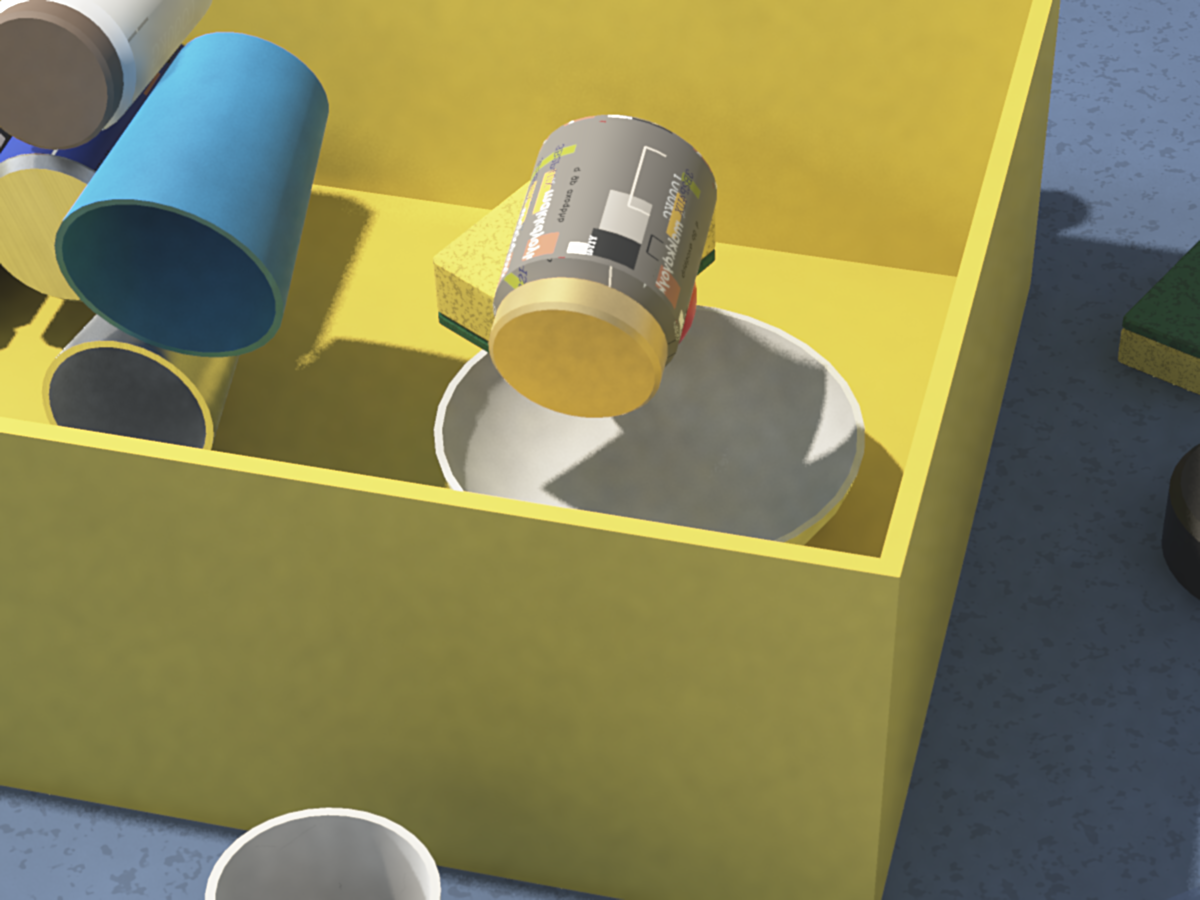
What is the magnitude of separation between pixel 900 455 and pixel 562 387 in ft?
0.712

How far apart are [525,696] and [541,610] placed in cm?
4.1

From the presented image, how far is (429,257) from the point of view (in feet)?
4.667

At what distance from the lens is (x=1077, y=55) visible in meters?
1.558

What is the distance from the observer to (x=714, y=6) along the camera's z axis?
135.5cm

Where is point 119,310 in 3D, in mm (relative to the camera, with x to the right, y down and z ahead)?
(-188, -55, 1254)

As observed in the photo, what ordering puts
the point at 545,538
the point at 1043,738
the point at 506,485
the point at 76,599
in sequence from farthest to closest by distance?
1. the point at 506,485
2. the point at 1043,738
3. the point at 76,599
4. the point at 545,538

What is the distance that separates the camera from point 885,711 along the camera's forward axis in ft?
3.417

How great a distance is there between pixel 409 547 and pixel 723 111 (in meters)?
0.401

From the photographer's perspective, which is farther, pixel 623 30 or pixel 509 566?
pixel 623 30

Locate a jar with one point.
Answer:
(602, 266)

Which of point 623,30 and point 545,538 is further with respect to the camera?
point 623,30

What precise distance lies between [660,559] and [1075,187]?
513 millimetres

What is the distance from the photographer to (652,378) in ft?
3.718

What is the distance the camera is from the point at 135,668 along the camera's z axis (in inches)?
43.92

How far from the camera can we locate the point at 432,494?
3.398 feet

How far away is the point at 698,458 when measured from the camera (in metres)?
1.307

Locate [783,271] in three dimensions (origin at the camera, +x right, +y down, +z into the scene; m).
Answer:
(0.081, -0.079, 1.415)
